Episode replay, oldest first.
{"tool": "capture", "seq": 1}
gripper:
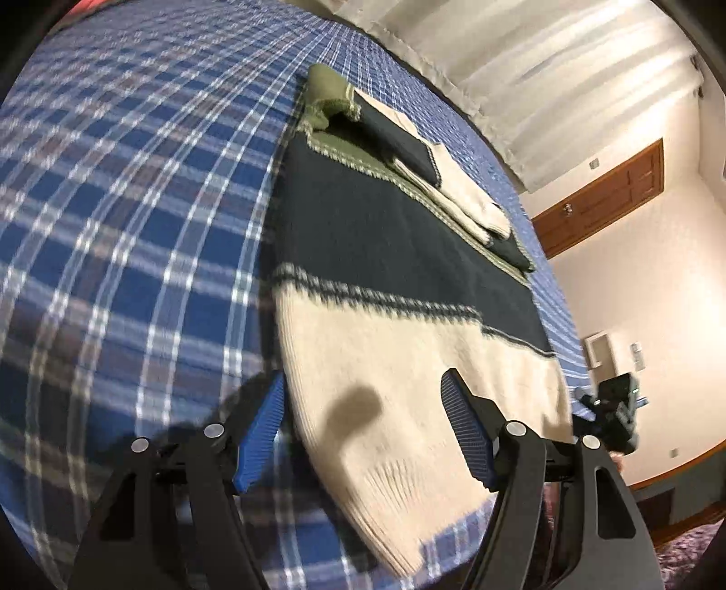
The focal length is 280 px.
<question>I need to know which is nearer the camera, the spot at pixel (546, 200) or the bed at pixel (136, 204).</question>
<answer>The bed at pixel (136, 204).</answer>
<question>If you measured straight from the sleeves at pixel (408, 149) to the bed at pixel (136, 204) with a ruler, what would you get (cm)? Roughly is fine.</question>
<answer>26 cm.</answer>
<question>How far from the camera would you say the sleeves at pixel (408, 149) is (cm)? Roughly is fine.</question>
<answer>27 cm.</answer>
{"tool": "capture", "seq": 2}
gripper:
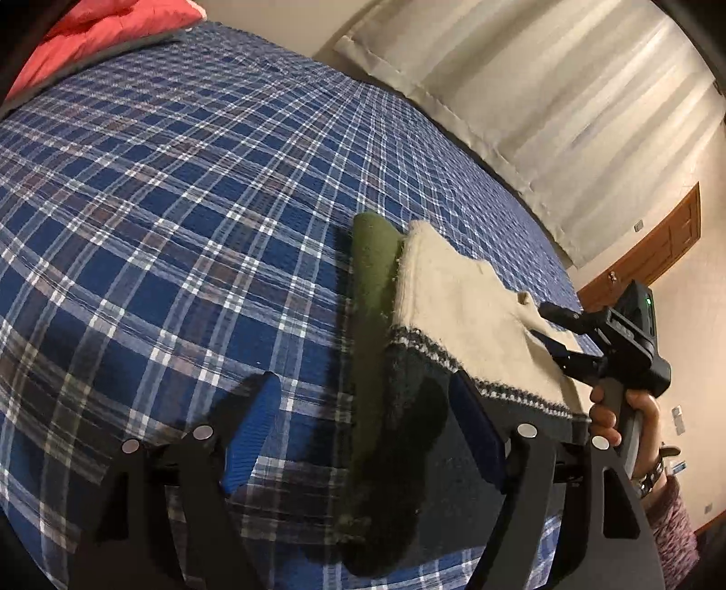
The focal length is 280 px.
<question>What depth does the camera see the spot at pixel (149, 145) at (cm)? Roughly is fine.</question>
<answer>14 cm.</answer>
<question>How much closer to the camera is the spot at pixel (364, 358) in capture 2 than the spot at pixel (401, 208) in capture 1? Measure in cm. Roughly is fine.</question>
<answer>8 cm.</answer>
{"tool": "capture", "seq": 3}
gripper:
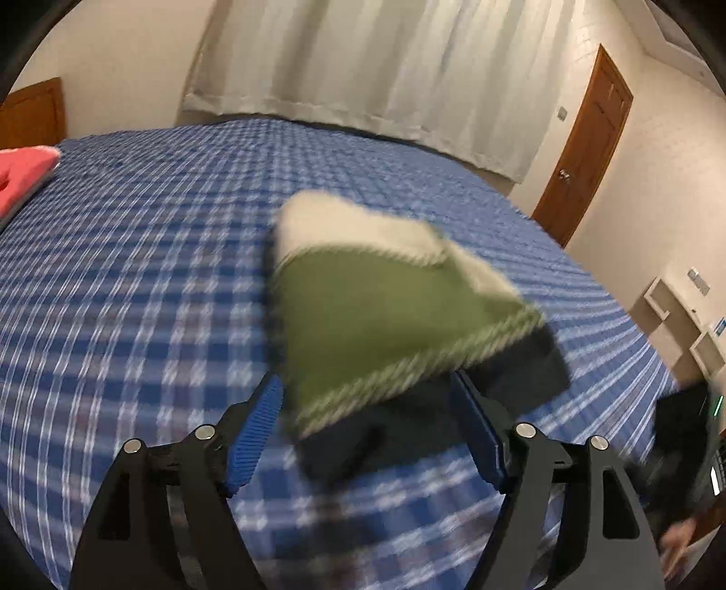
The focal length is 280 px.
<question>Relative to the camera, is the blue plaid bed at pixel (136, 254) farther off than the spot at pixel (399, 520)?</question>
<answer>Yes.</answer>
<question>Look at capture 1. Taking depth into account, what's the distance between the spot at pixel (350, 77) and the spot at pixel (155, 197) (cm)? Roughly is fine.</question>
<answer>45 cm.</answer>
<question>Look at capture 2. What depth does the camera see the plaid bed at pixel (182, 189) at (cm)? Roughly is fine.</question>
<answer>14 cm.</answer>
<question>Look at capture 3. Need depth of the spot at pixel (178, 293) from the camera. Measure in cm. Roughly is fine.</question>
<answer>22 cm.</answer>
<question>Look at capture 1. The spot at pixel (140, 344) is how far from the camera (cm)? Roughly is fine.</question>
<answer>8 cm.</answer>
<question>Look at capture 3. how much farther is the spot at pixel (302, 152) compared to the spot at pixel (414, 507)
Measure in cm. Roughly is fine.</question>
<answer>48 cm.</answer>
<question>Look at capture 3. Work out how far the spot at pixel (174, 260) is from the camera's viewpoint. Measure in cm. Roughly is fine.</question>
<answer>24 cm.</answer>
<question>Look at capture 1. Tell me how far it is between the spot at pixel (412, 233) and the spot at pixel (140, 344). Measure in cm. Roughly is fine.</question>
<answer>20 cm.</answer>
